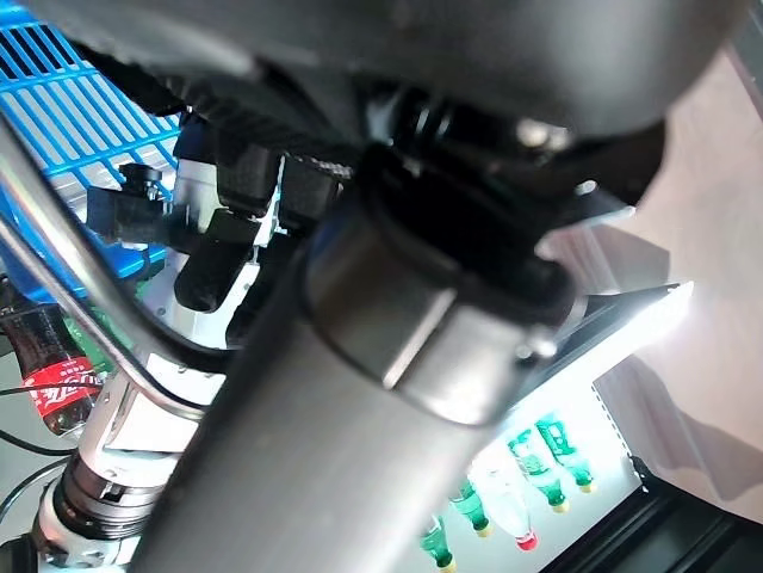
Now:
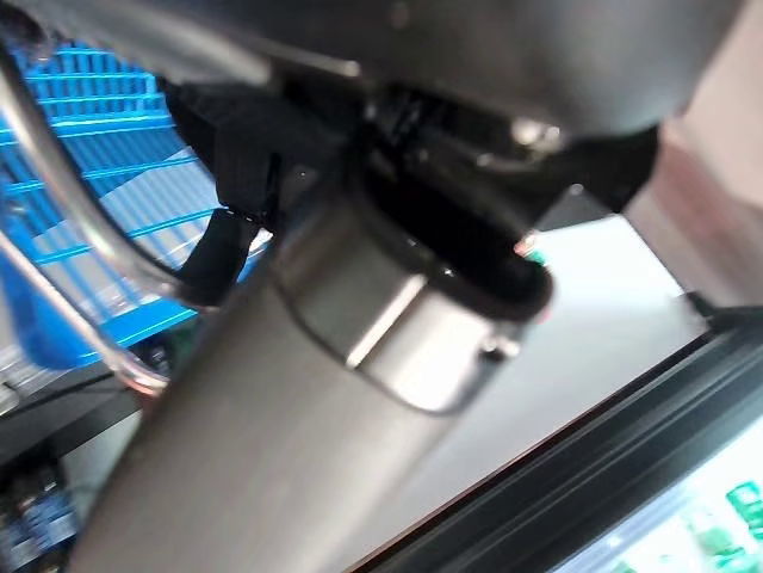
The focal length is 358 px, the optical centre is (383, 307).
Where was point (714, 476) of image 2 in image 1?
[531, 412]
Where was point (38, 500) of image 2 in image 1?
out of view
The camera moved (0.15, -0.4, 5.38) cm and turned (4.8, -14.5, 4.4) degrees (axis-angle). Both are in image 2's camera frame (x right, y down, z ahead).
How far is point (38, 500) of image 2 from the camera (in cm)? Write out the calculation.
Match in image 1: out of view, so can't triangulate
Depth by eye ≈ 57.1 cm
